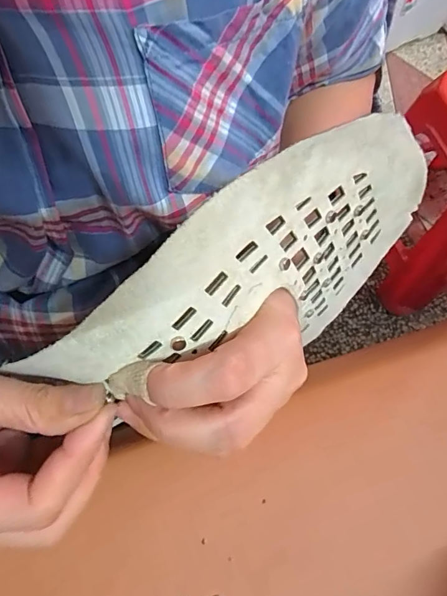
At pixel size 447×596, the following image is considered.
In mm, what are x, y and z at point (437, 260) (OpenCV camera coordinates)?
(484, -86, 951)

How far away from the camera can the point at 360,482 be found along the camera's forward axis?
248 millimetres

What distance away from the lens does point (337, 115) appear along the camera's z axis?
12.56 inches

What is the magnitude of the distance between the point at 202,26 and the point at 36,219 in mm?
120

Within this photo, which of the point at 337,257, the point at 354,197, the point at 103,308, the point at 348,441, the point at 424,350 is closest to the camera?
the point at 103,308

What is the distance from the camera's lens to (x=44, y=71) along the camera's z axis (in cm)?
16.8

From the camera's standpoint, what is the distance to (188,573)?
0.219m

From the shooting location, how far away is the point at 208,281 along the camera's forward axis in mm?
169

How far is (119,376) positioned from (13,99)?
123 mm

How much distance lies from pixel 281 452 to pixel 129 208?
167mm

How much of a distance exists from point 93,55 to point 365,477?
0.256 m

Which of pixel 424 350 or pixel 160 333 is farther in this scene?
pixel 424 350

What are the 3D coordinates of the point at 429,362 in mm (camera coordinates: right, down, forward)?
(140, 43, 286)

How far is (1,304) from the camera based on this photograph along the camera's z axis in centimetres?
30.0

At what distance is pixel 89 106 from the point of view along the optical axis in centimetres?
17.9

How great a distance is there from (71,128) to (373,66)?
0.234 m

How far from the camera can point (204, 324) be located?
17.4 centimetres

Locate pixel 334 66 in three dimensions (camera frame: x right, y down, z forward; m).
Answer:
(0.077, -0.159, 0.289)

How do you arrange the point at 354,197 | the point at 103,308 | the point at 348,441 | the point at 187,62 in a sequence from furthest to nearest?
the point at 348,441 → the point at 354,197 → the point at 187,62 → the point at 103,308

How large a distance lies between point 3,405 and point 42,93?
5.00 inches

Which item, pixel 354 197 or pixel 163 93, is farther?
pixel 354 197

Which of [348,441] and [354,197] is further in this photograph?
[348,441]

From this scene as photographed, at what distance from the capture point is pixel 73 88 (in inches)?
6.82
